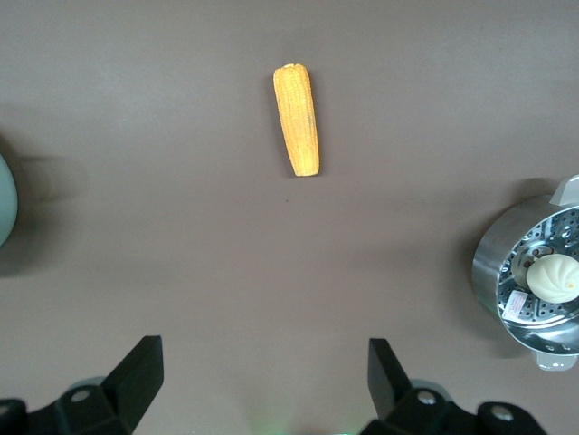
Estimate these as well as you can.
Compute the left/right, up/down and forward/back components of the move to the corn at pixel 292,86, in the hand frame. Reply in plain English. 0.6 in right, 7.9 in up and 13.0 in forward in the hand's frame.
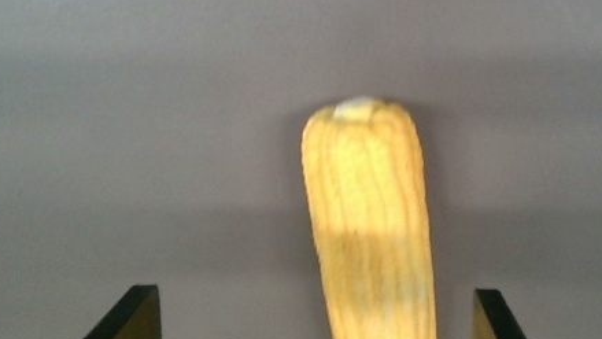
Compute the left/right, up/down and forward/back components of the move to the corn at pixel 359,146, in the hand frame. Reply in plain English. 0.5 in right, 1.6 in up and 1.8 in forward in the hand's frame.
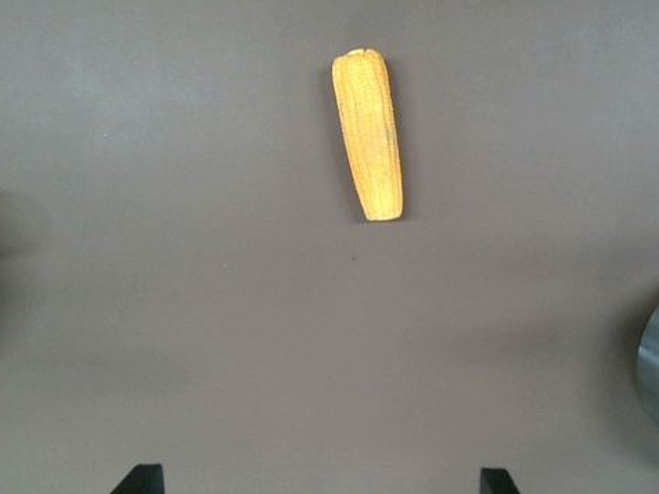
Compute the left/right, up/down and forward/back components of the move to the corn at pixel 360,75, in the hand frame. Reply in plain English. 0.5 in right, 8.2 in up and 13.0 in forward in the hand's frame.
